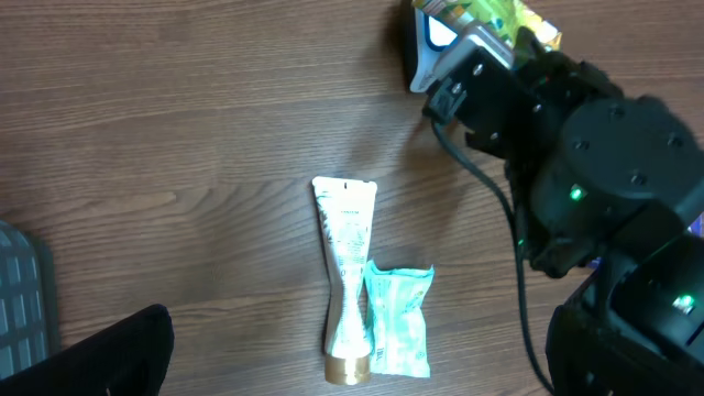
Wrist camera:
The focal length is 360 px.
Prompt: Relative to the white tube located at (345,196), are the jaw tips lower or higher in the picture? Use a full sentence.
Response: In the picture, the jaw tips appear lower than the white tube located at (345,196).

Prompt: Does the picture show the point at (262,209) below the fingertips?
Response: No.

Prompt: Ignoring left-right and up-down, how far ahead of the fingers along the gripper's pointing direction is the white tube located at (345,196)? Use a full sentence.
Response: Looking down the gripper's axis, the fingertips are behind the white tube located at (345,196) by 28.1cm.

